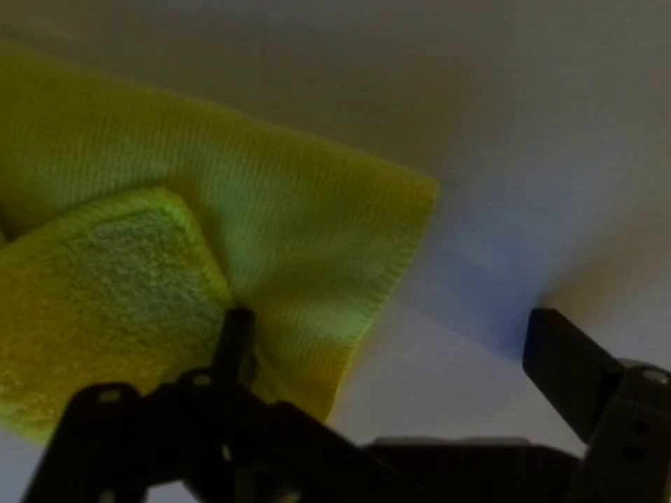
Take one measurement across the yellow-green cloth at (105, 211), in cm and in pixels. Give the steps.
Physical size ≈ 10.9 cm
Endpoints: (35, 440), (144, 86)
Size in pixels = √((144 − 35)² + (440 − 86)²) = 370 px
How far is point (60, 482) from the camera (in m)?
0.084
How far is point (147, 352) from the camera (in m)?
0.152
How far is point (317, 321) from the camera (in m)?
0.148
